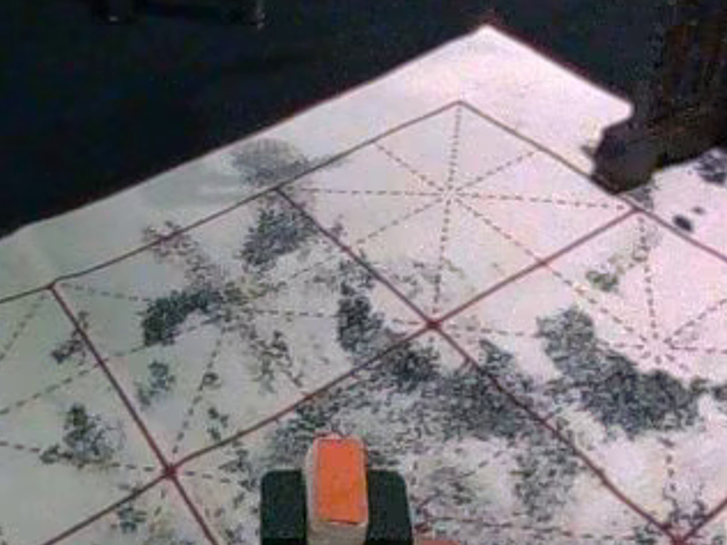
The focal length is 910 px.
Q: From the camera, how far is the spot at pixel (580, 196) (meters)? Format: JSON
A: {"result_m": 0.350}
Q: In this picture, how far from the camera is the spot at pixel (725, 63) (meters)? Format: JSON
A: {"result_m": 0.333}
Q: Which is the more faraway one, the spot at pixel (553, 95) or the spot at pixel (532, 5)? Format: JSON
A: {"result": "spot at pixel (532, 5)"}
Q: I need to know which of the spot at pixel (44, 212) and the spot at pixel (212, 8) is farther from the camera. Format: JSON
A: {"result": "spot at pixel (44, 212)"}
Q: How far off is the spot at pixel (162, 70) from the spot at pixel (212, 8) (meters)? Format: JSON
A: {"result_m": 0.183}
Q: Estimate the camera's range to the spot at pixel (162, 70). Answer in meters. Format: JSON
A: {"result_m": 0.439}
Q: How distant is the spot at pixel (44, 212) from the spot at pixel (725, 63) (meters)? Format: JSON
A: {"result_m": 0.266}
